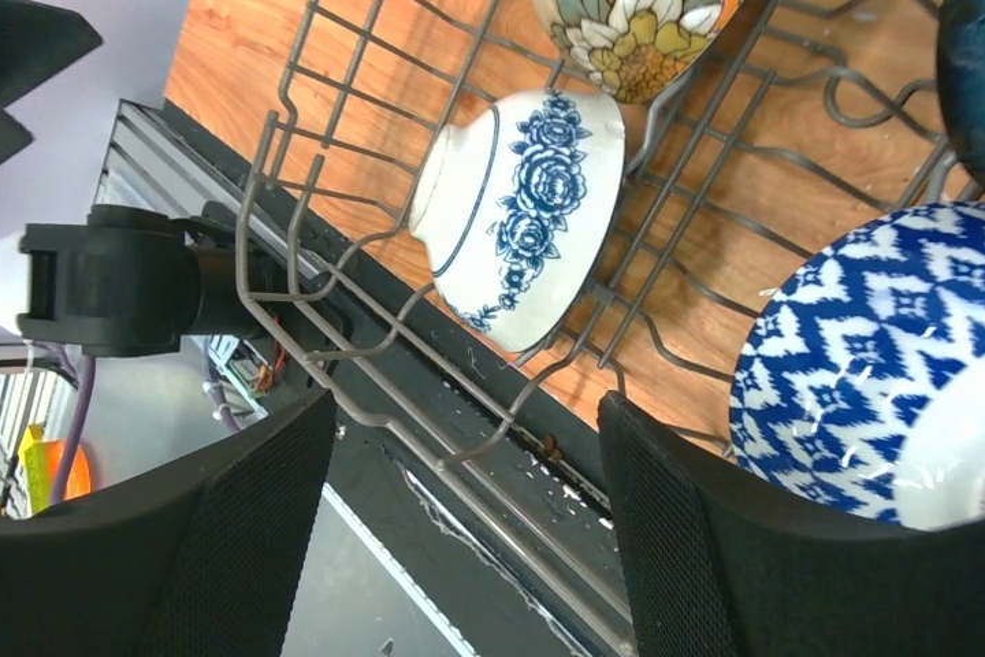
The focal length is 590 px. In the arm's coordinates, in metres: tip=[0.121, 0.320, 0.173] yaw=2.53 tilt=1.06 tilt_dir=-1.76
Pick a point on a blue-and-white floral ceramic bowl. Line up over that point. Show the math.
Blue-and-white floral ceramic bowl: pixel (516, 192)
Spot straight below the gripper: (671, 381)
Offset right in the picture: about -0.021 m
Offset up in the picture: about 0.070 m
Picture right, in the arm's axes = (cos(yaw), sin(yaw)) = (cos(2.53), sin(2.53)) = (-0.819, 0.574)
Picture up, in the arm's axes = (-sin(yaw), cos(yaw)) = (-0.574, -0.819)
Move = offset right * picture right + offset up * picture up = -0.021 * (-0.819, 0.574) + 0.070 * (-0.574, -0.819) = (-0.023, -0.069) m
Target = tip + move = (0.121, 0.320) + (-0.023, -0.069) = (0.098, 0.251) m
Length of the move = sqrt((-0.023)^2 + (-0.069)^2) = 0.073 m
Lined up to begin with (within 0.02 m)? 0.073 >= 0.02, so no
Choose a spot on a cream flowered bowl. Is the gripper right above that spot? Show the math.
Cream flowered bowl: pixel (632, 40)
Spot straight below the gripper: (671, 381)
Offset right in the picture: about 0.018 m (measured in the arm's xy plane; from this camera angle, the point appears left of the landing spot)
Offset up in the picture: about 0.120 m
Picture right, in the arm's axes = (cos(yaw), sin(yaw)) = (cos(2.53), sin(2.53)) = (-0.819, 0.574)
Picture up, in the arm's axes = (-sin(yaw), cos(yaw)) = (-0.574, -0.819)
Move = offset right * picture right + offset up * picture up = 0.018 * (-0.819, 0.574) + 0.120 * (-0.574, -0.819) = (-0.084, -0.088) m
Target = tip + move = (0.121, 0.320) + (-0.084, -0.088) = (0.037, 0.232) m
Length of the move = sqrt((-0.084)^2 + (-0.088)^2) = 0.122 m
Lined up (within 0.02 m)? 0.122 >= 0.02, so no
